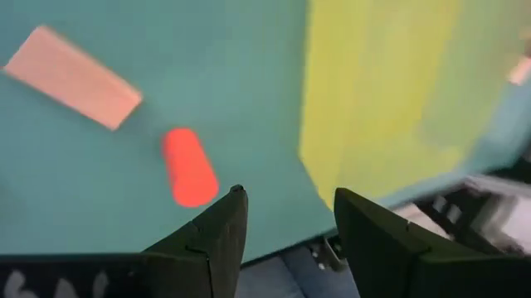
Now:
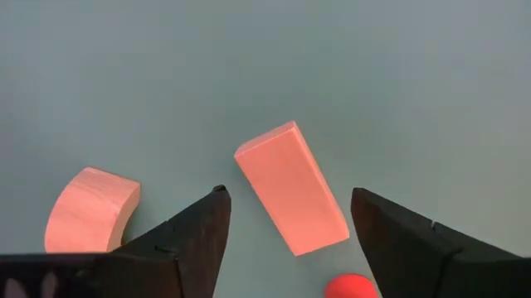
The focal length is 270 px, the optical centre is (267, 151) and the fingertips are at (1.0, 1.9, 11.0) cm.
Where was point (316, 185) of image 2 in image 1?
[86, 67]
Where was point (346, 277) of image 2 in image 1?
[172, 133]
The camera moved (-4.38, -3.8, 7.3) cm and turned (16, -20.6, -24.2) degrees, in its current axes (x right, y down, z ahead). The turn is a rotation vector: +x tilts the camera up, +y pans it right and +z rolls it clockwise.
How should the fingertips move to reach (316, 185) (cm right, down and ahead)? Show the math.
Match in image 1: (86, 67)
Lens distortion: small
Corrected for the turn = (86, 67) rotated by (-16, 20.6, 24.2) degrees = (233, 113)
Parallax in x = 233 - 316 = -83 px
Pixels from centre = 233 - 267 = -34 px
Depth = (focal length × move right - pixels from centre × move ahead) / parallax = (270 × (-4.38) - (-34) × 7.3) / (-83) = (-1182.6 - (-248.2)) / (-83) = -934.4 / (-83) = 11.3 cm
Right of the camera = (x - centre x) × depth / focal length = (316 - 267) × 11.3 / 270 = 2.1 cm
Down from the camera = (y - centre y) × depth / focal length = (185 - 151) × 11.3 / 270 = 1.4 cm
From the fingertips = (right, down, depth) - fingertips = (2.1, 1.4, 11.3) - (1.0, 1.9, 11.0) = (1.1, -0.5, 0.3) cm
Between the fingers? yes
